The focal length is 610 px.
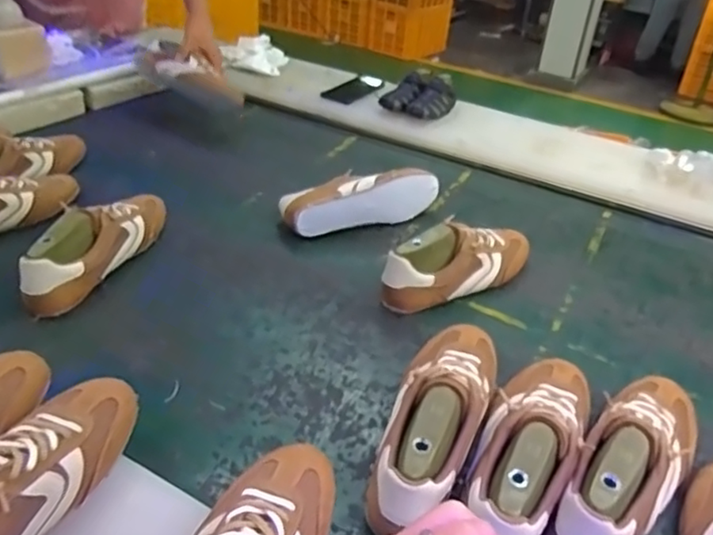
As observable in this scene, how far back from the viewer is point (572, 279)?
90.9 centimetres

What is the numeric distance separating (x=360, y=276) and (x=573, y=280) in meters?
0.323

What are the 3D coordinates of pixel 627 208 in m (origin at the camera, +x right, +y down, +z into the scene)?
(0.513, -0.112, 1.125)

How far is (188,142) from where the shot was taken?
3.951ft

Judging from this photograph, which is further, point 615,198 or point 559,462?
point 615,198

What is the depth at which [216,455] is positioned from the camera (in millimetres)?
629

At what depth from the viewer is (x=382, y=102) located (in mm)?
1290

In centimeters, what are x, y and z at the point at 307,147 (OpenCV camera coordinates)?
(-9.7, -24.0, 121.3)

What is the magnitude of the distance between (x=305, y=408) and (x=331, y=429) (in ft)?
0.133

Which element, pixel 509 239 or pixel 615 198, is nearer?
pixel 509 239

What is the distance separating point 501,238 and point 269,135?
1.893 feet

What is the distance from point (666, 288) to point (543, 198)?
0.307m

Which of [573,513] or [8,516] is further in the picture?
[573,513]

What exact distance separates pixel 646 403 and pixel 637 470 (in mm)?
133

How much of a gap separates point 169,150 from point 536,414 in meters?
0.872

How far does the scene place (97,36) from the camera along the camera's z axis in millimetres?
1529

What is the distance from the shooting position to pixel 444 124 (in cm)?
129.8

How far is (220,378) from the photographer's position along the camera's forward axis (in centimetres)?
69.2

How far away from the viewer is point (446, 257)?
2.657 feet

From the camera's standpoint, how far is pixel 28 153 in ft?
3.303

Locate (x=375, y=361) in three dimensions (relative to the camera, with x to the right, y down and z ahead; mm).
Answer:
(24, 112, 737)

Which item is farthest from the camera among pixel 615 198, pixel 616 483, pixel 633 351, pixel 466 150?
pixel 466 150

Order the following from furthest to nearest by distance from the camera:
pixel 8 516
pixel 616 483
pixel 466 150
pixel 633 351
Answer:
pixel 466 150
pixel 633 351
pixel 616 483
pixel 8 516
